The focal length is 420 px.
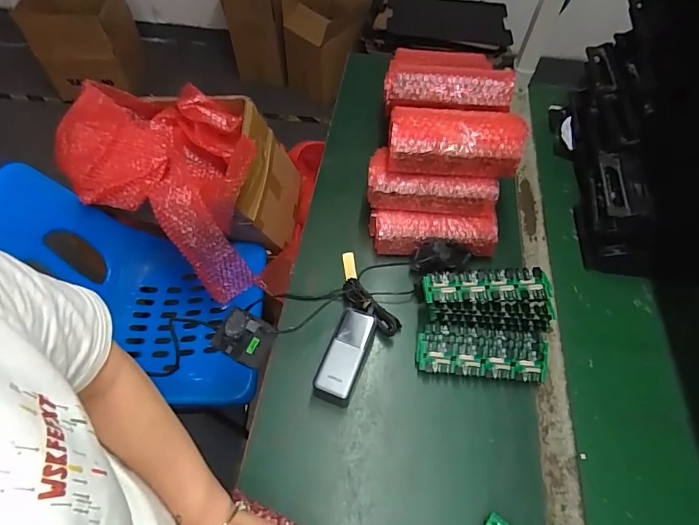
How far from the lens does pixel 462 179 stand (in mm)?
677

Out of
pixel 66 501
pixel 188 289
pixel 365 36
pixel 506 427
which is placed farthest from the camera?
pixel 365 36

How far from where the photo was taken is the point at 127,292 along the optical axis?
1.020 m

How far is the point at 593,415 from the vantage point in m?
0.624

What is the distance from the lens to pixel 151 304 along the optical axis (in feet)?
3.414

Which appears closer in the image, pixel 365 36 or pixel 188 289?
pixel 188 289

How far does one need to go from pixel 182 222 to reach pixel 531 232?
0.677 m

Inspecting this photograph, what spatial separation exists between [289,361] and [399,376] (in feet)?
0.551

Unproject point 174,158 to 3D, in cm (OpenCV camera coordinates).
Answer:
(-37.4, -22.1, 88.7)

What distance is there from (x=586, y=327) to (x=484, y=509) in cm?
34.9

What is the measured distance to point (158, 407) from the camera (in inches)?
17.26

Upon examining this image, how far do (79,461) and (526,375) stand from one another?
0.548m

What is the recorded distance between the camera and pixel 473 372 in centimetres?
60.7

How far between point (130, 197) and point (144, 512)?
0.686m

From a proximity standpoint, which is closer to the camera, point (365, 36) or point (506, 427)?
point (506, 427)

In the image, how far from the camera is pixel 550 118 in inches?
37.69

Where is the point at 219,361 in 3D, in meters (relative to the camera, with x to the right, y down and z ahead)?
(-0.295, 0.223, 0.940)

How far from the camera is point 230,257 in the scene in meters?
0.829

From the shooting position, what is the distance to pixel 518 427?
586 mm

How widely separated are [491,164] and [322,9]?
1862mm

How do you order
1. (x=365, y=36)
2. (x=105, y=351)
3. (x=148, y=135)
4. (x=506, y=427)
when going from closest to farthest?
1. (x=105, y=351)
2. (x=506, y=427)
3. (x=148, y=135)
4. (x=365, y=36)

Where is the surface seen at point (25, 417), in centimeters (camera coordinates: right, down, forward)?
(-18.3, 8.8, 23.5)

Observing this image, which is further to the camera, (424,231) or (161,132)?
(161,132)
